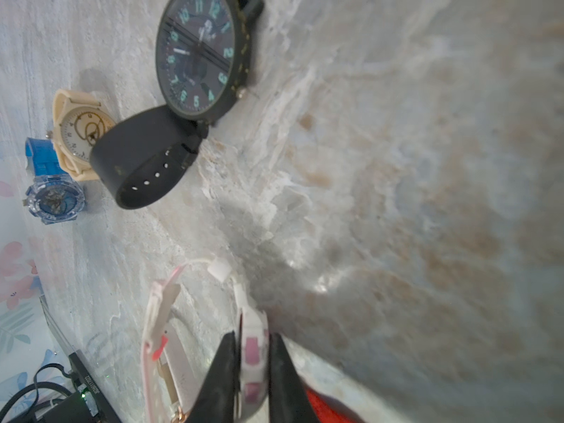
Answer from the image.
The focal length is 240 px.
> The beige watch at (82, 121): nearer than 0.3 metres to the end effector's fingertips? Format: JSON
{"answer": true}
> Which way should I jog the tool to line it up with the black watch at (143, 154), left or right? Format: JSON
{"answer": "left"}
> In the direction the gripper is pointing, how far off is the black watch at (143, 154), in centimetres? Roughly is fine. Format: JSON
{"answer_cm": 2}
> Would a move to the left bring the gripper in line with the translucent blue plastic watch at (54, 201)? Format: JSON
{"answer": true}
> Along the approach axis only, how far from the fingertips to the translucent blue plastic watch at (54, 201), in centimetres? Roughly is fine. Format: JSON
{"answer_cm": 11}
